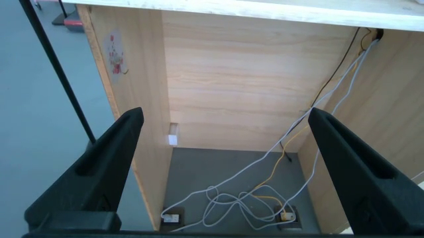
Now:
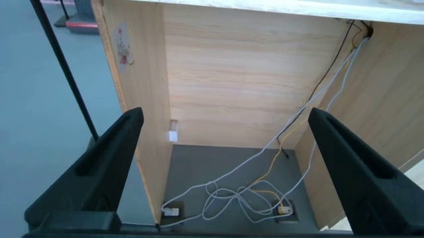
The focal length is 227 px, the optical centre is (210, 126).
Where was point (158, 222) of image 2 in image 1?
[157, 229]
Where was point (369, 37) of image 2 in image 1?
[378, 39]
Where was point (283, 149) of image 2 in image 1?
[286, 153]
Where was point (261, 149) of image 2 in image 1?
[263, 153]
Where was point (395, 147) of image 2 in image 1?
[406, 156]
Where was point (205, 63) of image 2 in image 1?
[205, 66]
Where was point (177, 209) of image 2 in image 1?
[176, 216]
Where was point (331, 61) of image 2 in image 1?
[337, 63]
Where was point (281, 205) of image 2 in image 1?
[283, 211]
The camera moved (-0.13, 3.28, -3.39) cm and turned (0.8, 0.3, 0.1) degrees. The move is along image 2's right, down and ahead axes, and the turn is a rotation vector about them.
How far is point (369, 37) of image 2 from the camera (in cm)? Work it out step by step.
Match in image 1: (378, 39)
Lens distortion: small
Without the rotation = (378, 39) rotated by (-0.8, -0.3, -0.1) degrees = (375, 43)
Shift in x = 375 − 369 = 6 px, too small to triangulate
Depth by eye ≈ 80.3 cm
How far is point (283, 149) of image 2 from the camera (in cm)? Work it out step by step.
Match in image 1: (286, 153)
Lens distortion: small
Without the rotation = (286, 153) rotated by (-0.8, -0.3, -0.1) degrees = (285, 156)
Shift in y = 156 − 149 = 7 px, too small to triangulate
Depth by eye ≈ 131.1 cm
